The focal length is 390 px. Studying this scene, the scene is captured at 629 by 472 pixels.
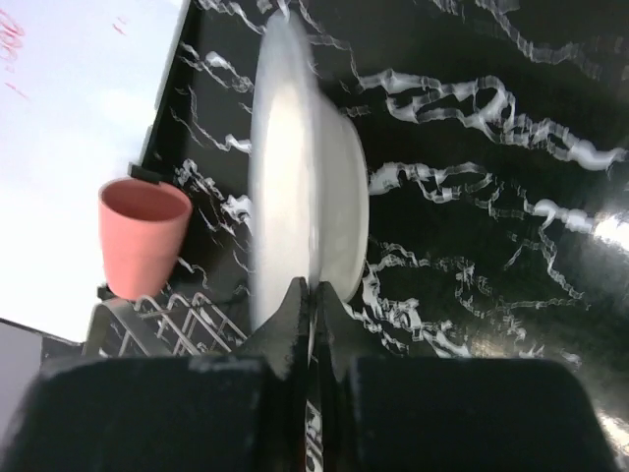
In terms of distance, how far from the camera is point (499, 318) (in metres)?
0.235

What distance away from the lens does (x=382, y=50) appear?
251 mm

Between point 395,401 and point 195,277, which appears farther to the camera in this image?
point 195,277

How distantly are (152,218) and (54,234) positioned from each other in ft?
0.427

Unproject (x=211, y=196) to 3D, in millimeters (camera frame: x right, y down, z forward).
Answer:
(-100, -41, 363)

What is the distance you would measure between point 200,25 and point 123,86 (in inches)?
3.57

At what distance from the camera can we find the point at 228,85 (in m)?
0.332

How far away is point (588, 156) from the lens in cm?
19.9

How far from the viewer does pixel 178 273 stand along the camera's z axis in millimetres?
410

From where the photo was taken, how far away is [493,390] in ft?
0.105

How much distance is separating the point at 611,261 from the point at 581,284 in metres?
0.019

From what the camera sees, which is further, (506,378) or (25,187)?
(25,187)

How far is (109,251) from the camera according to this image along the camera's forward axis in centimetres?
34.6

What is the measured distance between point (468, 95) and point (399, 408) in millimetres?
232

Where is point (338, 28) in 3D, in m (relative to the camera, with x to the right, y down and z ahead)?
(0.014, -0.148, 0.267)

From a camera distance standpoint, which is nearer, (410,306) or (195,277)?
(410,306)

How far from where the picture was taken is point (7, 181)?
37.8 centimetres

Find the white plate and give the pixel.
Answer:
(296, 188)
